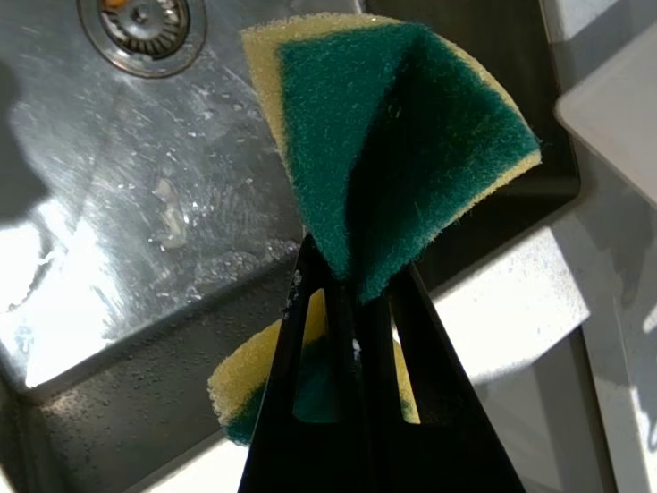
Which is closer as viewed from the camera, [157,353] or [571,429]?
[157,353]

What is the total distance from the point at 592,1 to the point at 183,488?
0.497m

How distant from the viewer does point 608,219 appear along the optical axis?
0.544m

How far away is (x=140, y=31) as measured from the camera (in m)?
0.520

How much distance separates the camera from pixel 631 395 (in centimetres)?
58.6

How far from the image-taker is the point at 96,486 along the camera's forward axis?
0.329 metres

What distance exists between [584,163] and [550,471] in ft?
1.388

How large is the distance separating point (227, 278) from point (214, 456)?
0.261 metres

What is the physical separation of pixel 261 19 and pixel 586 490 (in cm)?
64.6

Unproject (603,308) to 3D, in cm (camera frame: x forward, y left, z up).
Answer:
(56.1, -25.9, -5.9)

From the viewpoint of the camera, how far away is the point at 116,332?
0.504 metres

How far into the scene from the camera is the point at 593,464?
666mm

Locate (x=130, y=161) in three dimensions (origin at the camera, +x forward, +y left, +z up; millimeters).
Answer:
(512, 177, 75)

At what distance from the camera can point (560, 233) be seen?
0.510 m

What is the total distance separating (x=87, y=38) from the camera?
49.4 cm

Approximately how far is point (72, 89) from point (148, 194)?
0.107 metres

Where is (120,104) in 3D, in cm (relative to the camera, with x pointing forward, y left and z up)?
(50.9, 18.4, 12.5)

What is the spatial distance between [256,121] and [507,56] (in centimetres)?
23.9

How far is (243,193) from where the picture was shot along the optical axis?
572mm
